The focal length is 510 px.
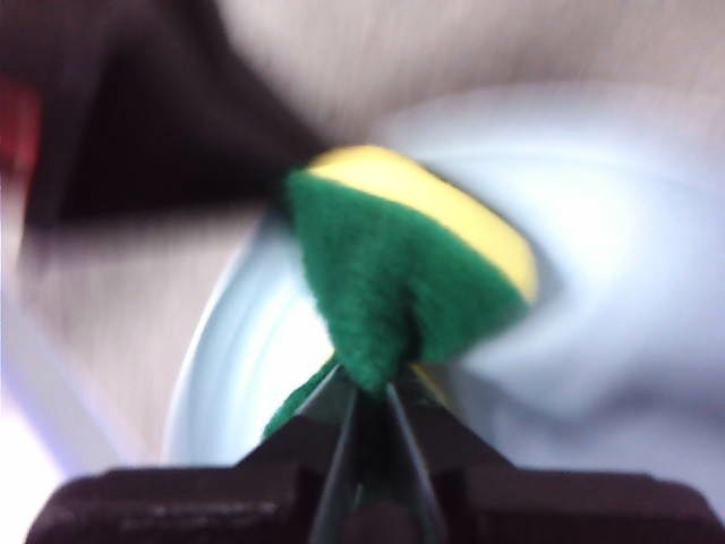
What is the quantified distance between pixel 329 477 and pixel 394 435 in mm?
22

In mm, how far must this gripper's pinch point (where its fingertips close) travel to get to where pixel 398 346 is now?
9

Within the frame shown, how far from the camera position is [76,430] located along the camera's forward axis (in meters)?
0.305

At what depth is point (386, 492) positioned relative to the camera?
0.109 meters

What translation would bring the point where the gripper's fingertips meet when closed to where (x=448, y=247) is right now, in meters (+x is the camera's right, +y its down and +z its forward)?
(0.027, -0.034, 0.048)

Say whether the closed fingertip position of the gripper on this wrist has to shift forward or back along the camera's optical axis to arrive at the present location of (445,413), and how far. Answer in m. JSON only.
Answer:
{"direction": "back", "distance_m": 0.034}

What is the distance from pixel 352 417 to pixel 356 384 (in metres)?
0.013

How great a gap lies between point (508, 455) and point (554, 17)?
240 millimetres

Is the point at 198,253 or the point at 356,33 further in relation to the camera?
the point at 356,33

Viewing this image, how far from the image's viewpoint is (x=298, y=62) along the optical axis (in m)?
0.332

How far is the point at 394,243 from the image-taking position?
0.174 meters

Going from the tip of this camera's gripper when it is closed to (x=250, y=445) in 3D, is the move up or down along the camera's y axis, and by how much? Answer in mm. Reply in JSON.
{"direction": "down", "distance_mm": 63}

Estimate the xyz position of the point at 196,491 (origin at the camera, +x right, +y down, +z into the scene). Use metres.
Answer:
(-0.019, 0.024, 0.055)

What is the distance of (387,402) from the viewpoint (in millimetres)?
110

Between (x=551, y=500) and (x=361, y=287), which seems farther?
(x=361, y=287)

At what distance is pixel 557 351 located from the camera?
0.234 meters

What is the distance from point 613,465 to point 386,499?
0.503 ft

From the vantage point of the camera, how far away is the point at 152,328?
30.6cm

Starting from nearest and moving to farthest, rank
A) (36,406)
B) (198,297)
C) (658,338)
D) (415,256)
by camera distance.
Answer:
(415,256)
(658,338)
(198,297)
(36,406)

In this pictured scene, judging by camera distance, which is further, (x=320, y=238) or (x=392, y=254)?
(x=320, y=238)

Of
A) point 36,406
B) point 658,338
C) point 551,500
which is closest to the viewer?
point 551,500

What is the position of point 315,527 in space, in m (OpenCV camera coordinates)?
(-0.008, 0.034, 0.069)

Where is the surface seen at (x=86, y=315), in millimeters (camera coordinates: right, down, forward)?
(-180, 29, 324)

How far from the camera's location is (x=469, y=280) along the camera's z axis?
0.596 feet

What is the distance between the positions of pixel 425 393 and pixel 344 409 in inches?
0.76

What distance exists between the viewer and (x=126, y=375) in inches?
11.93
